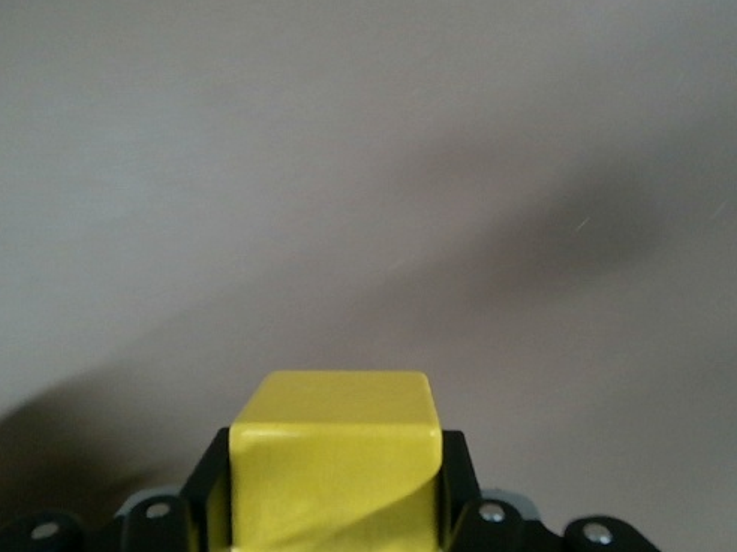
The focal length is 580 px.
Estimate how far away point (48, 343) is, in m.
0.408
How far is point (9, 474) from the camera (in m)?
0.429
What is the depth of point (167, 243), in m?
0.396
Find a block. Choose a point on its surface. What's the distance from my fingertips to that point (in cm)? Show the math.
Where the fingertips would meet: pixel (344, 462), depth ≈ 16.4 cm
Block: pixel (334, 451), depth ≈ 13.8 cm
Forward = object depth − fingertip depth = 13.8 − 16.4 = -2.6 cm
Right of the fingertips ≈ -0.1 cm
Down from the fingertips ≈ -1.2 cm
Straight-line distance = √(forward² + right² + down²) = √((-2.6)² + (-0.1)² + (-1.2)²) = 2.9 cm
